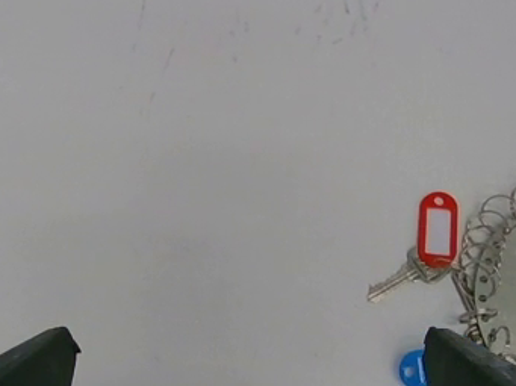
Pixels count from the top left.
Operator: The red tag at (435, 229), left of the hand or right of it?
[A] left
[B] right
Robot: B
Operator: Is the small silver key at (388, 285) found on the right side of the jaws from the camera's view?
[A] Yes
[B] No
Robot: A
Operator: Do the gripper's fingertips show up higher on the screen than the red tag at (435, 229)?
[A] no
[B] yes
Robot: A
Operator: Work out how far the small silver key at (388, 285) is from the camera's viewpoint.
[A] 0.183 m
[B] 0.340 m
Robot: B
